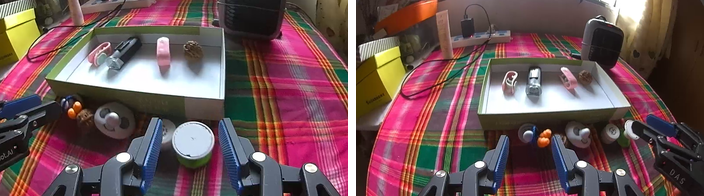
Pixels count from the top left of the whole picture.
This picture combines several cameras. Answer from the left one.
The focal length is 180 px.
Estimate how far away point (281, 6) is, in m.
0.247
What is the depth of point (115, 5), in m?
0.461
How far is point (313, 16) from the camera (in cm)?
55.8
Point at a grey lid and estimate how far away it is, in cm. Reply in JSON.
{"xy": [194, 144], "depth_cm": 13.5}
